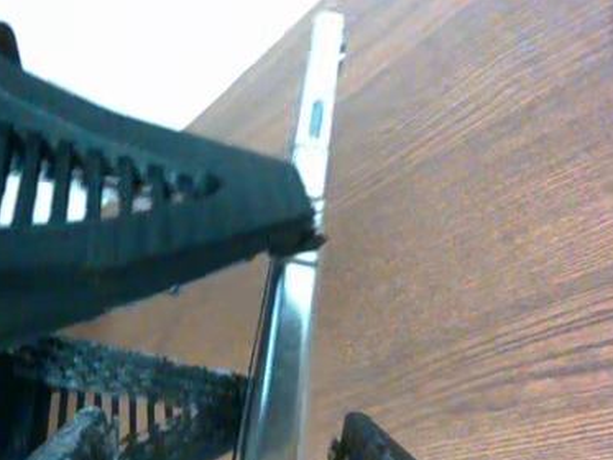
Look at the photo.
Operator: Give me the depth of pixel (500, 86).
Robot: about 0.366 m
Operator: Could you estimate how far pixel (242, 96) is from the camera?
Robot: about 0.595 m
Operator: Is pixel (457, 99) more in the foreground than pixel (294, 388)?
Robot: no
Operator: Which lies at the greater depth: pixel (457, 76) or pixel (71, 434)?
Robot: pixel (457, 76)
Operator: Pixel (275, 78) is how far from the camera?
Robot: about 0.560 m
